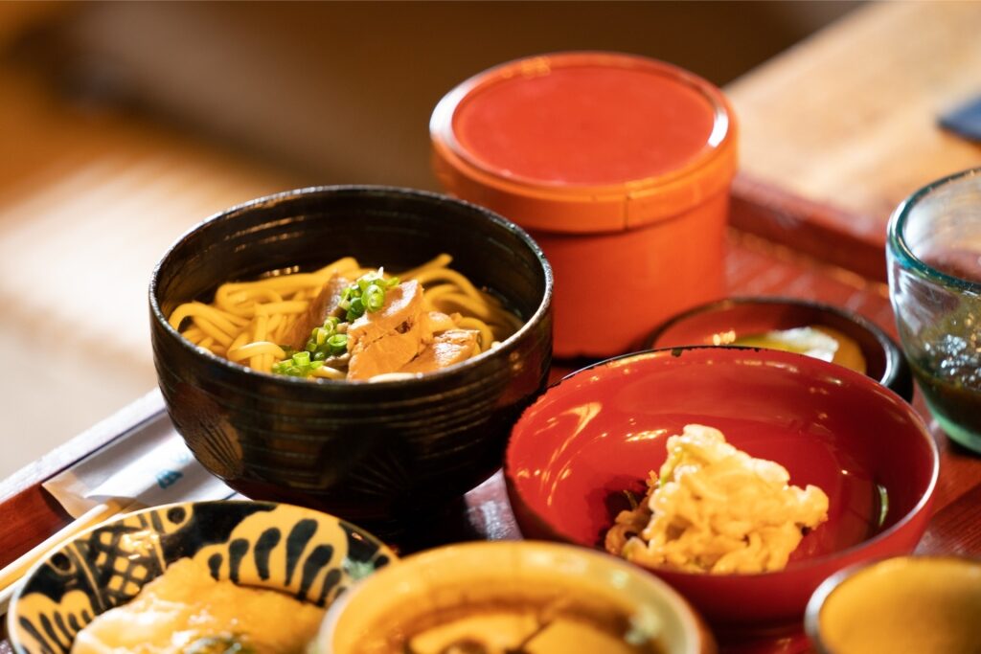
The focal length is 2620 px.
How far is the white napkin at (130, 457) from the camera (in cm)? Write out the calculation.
Edges: (43, 486), (159, 395)
Physical span ≈ 5.4 cm
Span in the image = √((159 - 43)² + (486 - 395)²) = 147 px
Depth = focal length × physical span / span in the image = 2620 × 5.4 / 147 = 96.2 cm
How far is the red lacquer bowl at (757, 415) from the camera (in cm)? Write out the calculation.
Edges: (504, 480), (938, 480)
Physical span ≈ 14.9 cm
Span in the image = 938 - 504 = 434 px
Depth = focal length × physical span / span in the image = 2620 × 14.9 / 434 = 89.9 cm
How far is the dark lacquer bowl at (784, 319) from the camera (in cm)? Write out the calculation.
Edges: (648, 333), (914, 387)
Physical span ≈ 10.5 cm
Span in the image = √((914 - 648)² + (387 - 333)²) = 271 px
Depth = focal length × physical span / span in the image = 2620 × 10.5 / 271 = 101.5 cm
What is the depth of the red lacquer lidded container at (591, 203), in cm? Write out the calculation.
Edges: (433, 166), (737, 166)
Physical span ≈ 11.8 cm
Span in the image = 737 - 433 = 304 px
Depth = focal length × physical span / span in the image = 2620 × 11.8 / 304 = 101.7 cm
